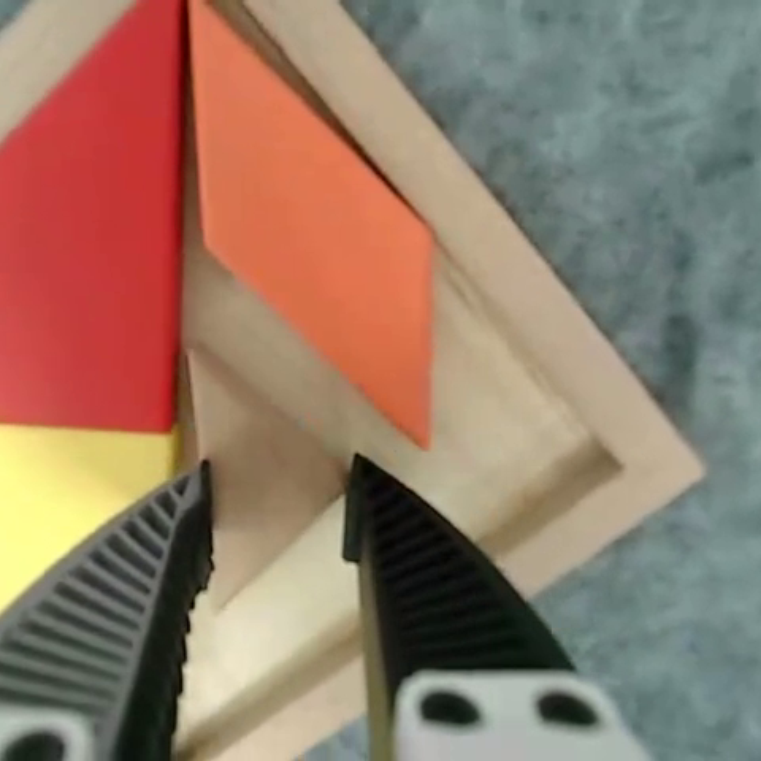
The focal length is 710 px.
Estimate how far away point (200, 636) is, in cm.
14.0
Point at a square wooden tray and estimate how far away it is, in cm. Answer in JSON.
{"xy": [554, 455], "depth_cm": 12.4}
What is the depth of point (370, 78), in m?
0.105
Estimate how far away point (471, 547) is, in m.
0.101
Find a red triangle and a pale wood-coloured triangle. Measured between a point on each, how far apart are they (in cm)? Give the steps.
Red triangle: pixel (24, 308), depth ≈ 11.7 cm
Pale wood-coloured triangle: pixel (278, 479), depth ≈ 12.8 cm
Gap across the image ≈ 5.0 cm
Depth gap = 12.8 − 11.7 = 1.1 cm
Distance = √(gap across the image² + depth gap²) = √(5.0² + 1.1²) = 5.1 cm
